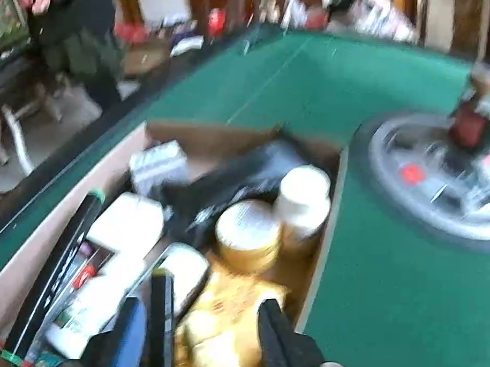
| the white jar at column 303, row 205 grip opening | 4 cm |
